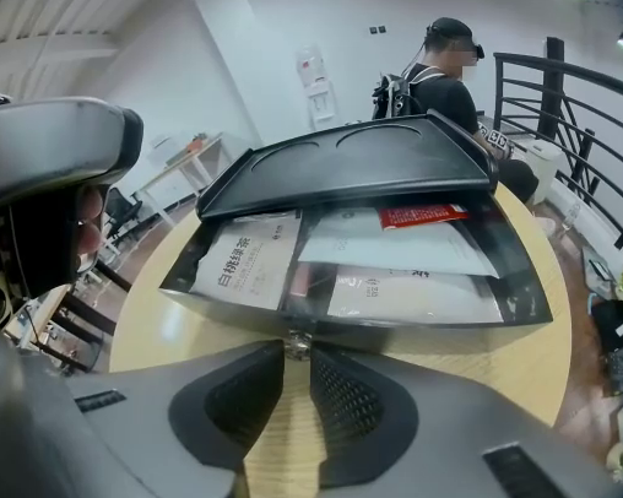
camera depth of the surface at (202, 86)	2.28 meters.
the surface at (137, 335) observed depth	0.23 meters.
more remote of the surface at (131, 203) and the surface at (232, 125)	The surface at (131, 203).
distance from camera to the surface at (256, 82)	2.29 meters.
distance from camera to the surface at (184, 126)	2.70 meters.
viewer distance to the surface at (137, 261)	2.70 meters.
